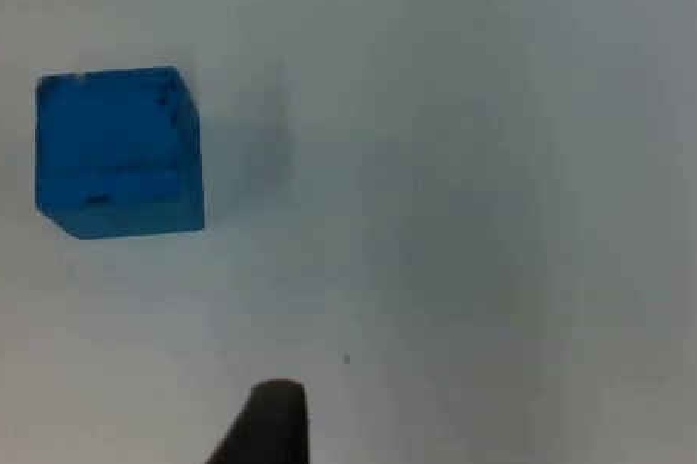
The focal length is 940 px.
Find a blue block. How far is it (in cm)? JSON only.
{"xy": [119, 162], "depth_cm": 32.7}
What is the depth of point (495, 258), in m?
0.365
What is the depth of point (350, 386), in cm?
35.2
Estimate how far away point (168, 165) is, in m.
0.326
